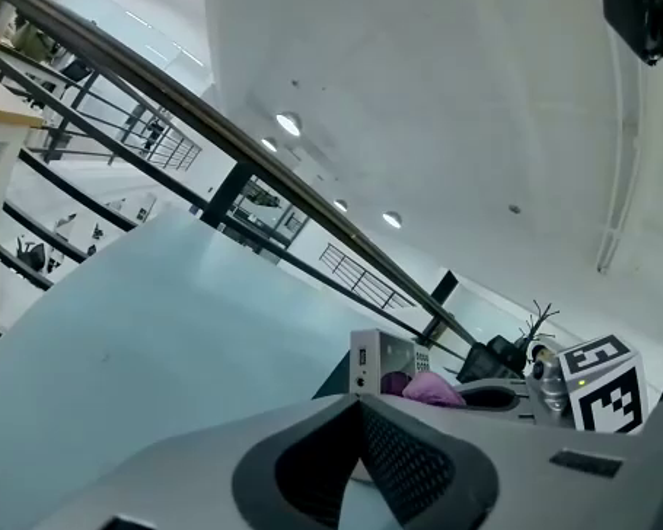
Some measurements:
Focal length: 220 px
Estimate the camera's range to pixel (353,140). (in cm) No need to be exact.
about 414 cm
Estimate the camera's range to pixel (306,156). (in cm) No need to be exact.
about 582 cm
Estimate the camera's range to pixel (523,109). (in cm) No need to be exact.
about 162 cm
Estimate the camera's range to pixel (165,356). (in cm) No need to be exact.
about 15 cm
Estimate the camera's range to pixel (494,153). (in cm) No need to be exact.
about 232 cm
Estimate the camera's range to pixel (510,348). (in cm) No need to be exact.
about 149 cm
